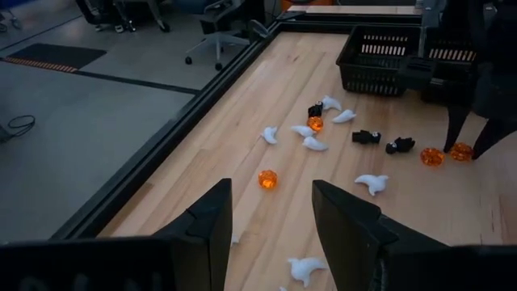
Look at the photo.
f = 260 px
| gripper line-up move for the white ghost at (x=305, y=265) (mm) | 31 right / 126 down |
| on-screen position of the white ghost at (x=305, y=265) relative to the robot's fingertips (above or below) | below |
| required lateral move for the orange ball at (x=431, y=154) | right |
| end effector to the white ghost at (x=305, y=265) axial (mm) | 90 |
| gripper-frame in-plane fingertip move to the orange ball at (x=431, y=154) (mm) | 189 right / 55 down |
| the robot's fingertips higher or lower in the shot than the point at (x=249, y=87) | lower |
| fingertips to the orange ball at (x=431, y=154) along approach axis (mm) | 186 |
